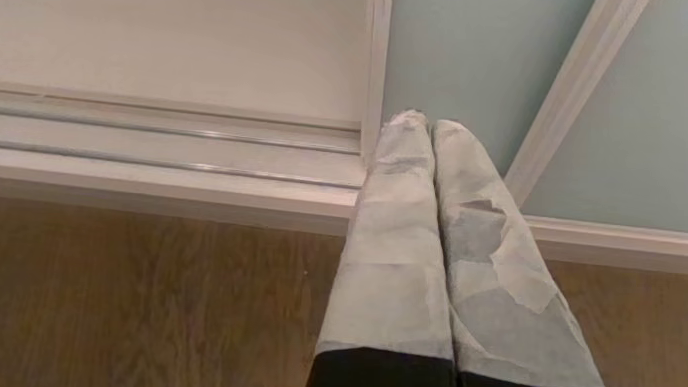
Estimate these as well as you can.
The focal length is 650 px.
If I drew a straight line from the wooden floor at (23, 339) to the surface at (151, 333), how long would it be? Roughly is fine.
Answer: 13cm
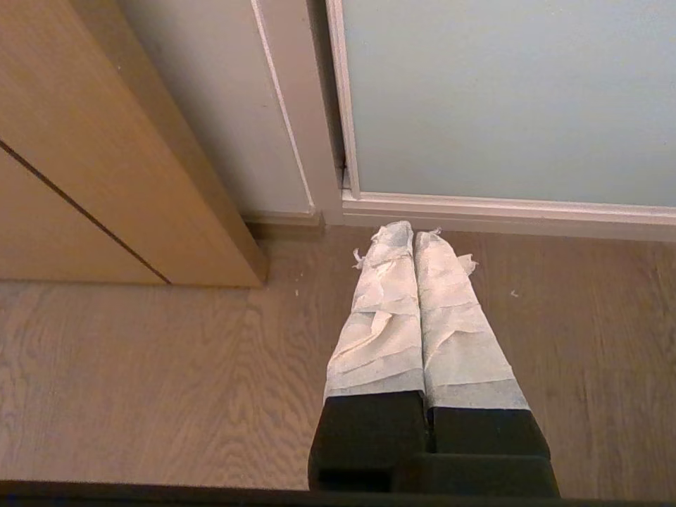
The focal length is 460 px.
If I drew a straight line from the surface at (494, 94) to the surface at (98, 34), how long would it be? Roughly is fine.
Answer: 38cm
